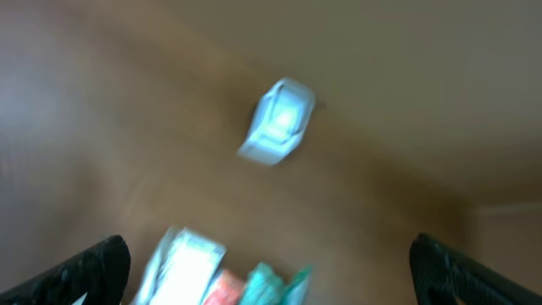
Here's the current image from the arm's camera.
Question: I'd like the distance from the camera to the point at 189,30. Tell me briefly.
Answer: About 20.4 inches from the camera.

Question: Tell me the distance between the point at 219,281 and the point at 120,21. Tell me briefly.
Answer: 17.9 inches or so.

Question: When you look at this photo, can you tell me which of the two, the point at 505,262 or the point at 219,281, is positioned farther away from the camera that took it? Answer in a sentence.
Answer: The point at 505,262 is farther.

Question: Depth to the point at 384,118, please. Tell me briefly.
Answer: 25.8 inches or so.

